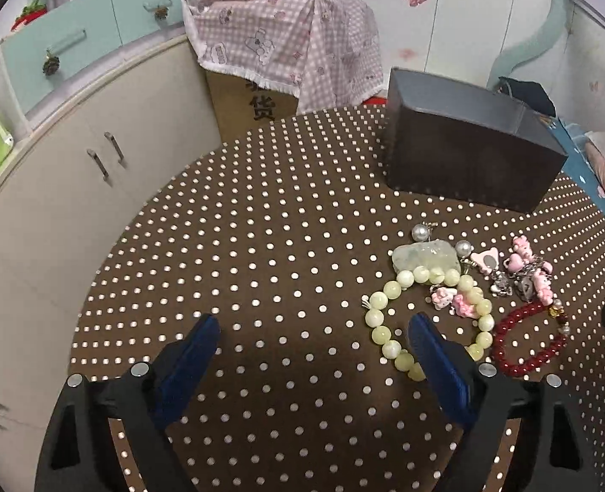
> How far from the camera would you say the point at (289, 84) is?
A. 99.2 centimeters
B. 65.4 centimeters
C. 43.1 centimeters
B
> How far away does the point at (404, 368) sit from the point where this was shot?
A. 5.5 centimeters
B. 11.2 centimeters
B
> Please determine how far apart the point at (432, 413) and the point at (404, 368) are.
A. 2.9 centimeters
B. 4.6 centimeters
A
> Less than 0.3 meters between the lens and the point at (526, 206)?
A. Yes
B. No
A
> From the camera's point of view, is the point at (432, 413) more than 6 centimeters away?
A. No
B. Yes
B
